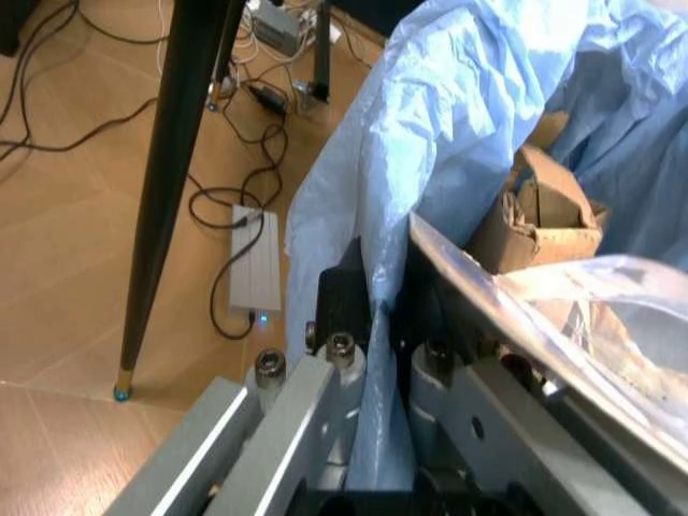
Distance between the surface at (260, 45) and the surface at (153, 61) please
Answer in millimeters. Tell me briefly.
~435 mm

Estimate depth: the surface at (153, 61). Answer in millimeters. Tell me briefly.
Close to 1124 mm.

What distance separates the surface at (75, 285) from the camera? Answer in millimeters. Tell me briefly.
About 753 mm.

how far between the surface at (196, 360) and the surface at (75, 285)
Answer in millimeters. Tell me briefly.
Roughly 283 mm in a straight line.

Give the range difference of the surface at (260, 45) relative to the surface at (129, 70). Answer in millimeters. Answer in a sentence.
The surface at (260, 45) is farther by 337 mm.

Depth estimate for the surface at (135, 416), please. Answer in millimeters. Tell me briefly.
Somewhere near 699 mm.

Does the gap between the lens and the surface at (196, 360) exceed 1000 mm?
No

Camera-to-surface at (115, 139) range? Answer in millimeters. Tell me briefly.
Approximately 945 mm.

